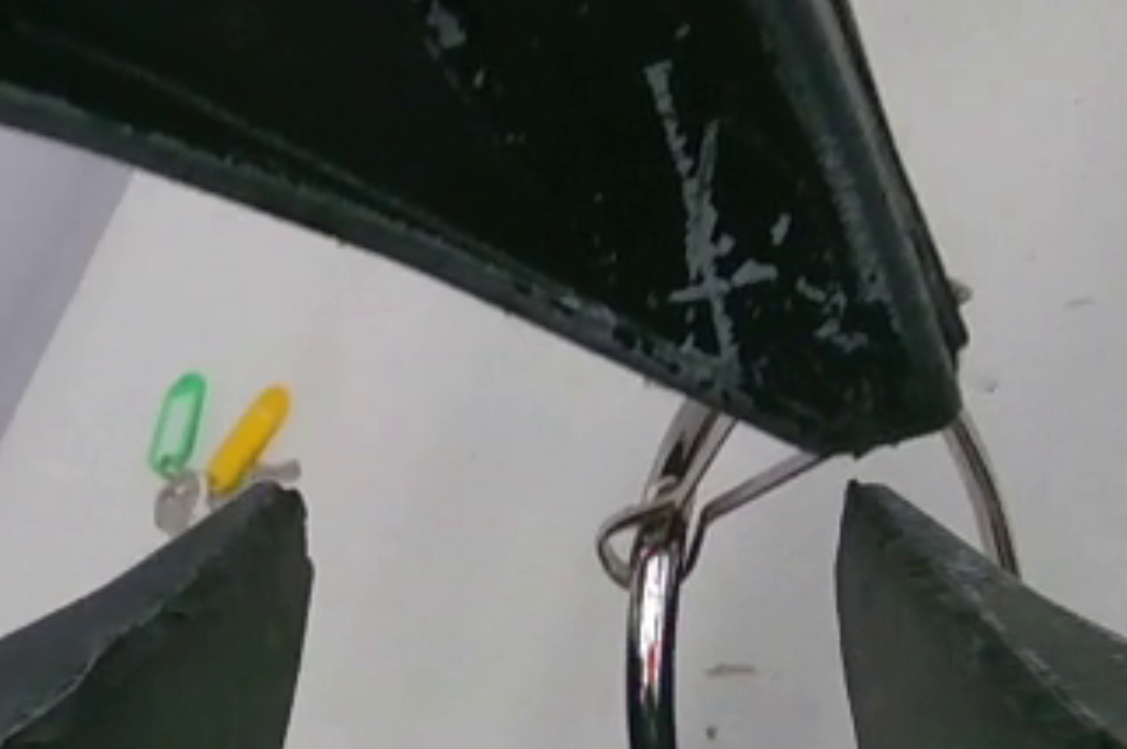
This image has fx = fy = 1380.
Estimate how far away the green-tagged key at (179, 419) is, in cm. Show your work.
Actual size ≈ 4.8 cm
Endpoints: (164, 478), (191, 373)
Size in the image = √((191 − 164)² + (478 − 373)²) = 108 px
Distance from the camera = focal length × actual size ÷ size in the image = 1380 × 4.8 ÷ 108 = 61.3 cm
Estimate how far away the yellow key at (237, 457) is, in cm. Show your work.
Actual size ≈ 5.0 cm
Endpoints: (210, 494), (285, 393)
Size in the image = √((285 − 210)² + (494 − 393)²) = 126 px
Distance from the camera = focal length × actual size ÷ size in the image = 1380 × 5.0 ÷ 126 = 54.8 cm
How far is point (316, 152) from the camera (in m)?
0.104
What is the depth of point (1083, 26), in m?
0.374
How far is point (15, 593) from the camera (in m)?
0.609
